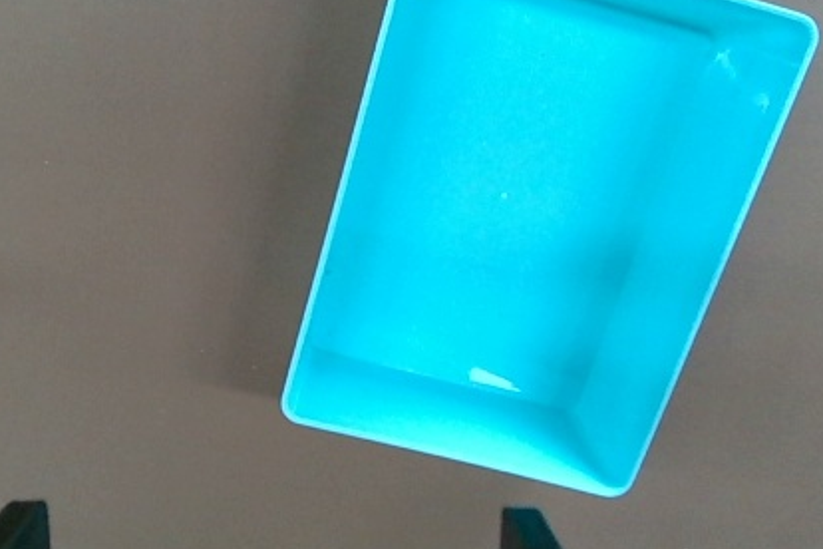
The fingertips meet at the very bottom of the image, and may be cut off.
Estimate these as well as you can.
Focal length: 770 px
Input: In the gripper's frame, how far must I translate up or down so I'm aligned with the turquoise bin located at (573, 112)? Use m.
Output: 0.108 m up
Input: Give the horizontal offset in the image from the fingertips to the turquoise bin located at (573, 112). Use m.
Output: 0.183 m to the right
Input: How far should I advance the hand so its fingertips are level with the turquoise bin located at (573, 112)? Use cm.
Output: approximately 38.8 cm
